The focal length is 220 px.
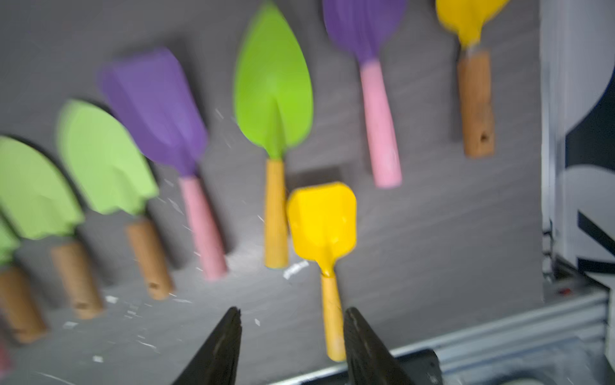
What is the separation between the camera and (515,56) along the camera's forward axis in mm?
180

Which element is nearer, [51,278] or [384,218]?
[384,218]

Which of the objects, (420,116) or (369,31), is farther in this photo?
(420,116)

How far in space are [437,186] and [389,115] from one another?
0.09m

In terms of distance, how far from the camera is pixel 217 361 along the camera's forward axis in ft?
0.21

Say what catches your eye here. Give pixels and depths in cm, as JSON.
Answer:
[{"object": "yellow shovel", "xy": [322, 219], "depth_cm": 20.4}]

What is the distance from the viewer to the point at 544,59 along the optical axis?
7.11 inches

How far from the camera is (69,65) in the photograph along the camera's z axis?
0.18 m

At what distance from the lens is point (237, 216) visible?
0.745 ft

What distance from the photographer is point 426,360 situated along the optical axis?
0.28m

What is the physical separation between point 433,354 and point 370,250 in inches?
6.77

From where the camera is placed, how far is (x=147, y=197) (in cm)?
22.0

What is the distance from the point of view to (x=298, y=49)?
17.4cm

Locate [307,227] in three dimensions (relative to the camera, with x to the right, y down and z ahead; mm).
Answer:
(11, 30, 206)

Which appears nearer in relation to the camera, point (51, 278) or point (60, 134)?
point (60, 134)

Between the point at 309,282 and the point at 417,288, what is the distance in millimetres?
131

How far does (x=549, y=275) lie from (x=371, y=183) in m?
0.25

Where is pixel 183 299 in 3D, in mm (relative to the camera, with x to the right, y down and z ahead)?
(-137, 120, 263)
